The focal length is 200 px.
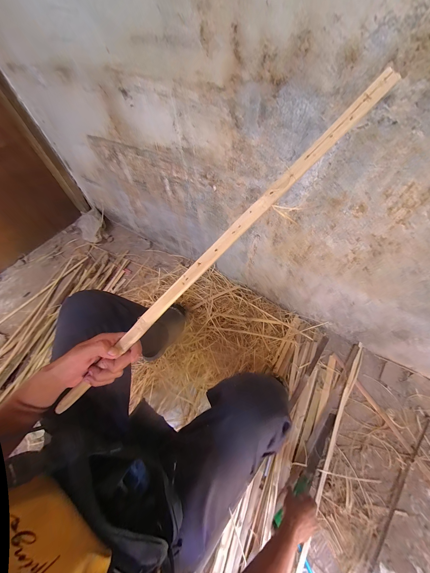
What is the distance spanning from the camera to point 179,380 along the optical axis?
0.854m

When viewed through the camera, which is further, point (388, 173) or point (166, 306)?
point (388, 173)

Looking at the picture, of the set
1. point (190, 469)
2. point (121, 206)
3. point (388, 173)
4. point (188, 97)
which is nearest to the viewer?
point (190, 469)

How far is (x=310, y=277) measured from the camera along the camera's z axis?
30.55 inches

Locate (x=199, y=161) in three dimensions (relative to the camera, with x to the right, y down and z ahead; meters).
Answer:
(-0.051, -0.415, 0.669)

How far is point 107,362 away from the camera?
1.081ft

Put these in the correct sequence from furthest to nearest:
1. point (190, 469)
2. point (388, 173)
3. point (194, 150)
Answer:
point (194, 150)
point (388, 173)
point (190, 469)

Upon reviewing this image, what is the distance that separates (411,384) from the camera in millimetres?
807

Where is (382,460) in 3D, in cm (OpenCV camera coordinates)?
(57.9, 60.1, 69.8)

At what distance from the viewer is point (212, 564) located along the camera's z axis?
59.6cm

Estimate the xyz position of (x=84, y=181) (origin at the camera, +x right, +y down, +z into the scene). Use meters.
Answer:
(-0.769, -0.618, 1.191)

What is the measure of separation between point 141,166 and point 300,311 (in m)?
0.941

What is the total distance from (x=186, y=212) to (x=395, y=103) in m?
0.709

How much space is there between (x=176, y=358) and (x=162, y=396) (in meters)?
0.156

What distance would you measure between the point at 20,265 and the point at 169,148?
1181 millimetres

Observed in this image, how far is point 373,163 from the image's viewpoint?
43.2 centimetres

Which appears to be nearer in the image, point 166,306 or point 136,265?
point 166,306

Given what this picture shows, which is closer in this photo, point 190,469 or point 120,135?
point 190,469

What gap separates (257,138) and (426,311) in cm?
70.9

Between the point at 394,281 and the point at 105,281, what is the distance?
1266 millimetres

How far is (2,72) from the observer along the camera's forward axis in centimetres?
80.1

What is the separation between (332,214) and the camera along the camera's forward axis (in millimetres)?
559

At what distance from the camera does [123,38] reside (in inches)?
19.59
